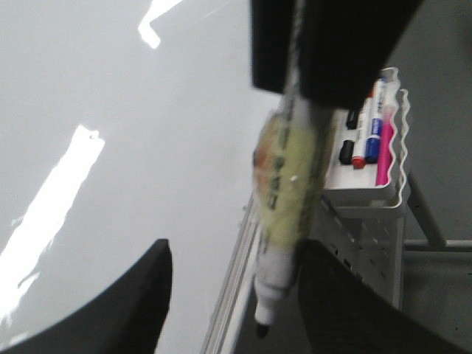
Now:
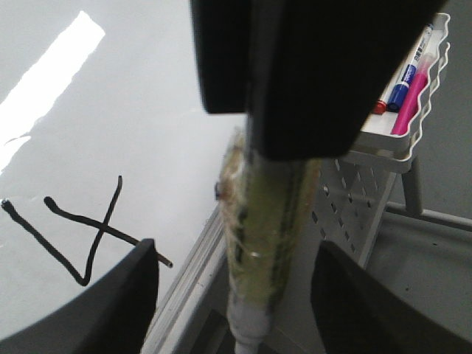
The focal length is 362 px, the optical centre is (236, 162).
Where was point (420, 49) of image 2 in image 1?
[380, 103]
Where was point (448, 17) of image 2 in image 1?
[394, 70]
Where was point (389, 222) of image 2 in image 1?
[417, 261]
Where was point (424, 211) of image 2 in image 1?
[448, 242]
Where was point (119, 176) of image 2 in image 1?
hidden
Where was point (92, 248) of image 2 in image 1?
out of view
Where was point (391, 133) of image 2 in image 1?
[376, 185]
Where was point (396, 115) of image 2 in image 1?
[376, 166]
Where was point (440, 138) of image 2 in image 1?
[440, 165]
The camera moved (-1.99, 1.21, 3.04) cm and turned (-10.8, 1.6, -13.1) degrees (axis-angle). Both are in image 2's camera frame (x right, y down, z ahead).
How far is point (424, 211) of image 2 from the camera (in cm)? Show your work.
In image 1: (448, 242)
Lens distortion: small
Corrected for the turn = (448, 242) rotated by (10.8, -1.6, 13.1) degrees = (413, 215)
Disparity in x = 413 - 424 = -11 px
Pixels from centre = 413 - 236 = 177 px
Depth = (focal length · move right - pixels from centre · move ahead) / disparity = (362 · (-1.99) - 177 · 3.04) / (-11) = (-720.38 - 538.08) / (-11) = -1258.46 / (-11) = 114.4 cm
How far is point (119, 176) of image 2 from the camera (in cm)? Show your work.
In image 1: hidden, so can't triangulate
Depth by eye ≈ 20.5 cm
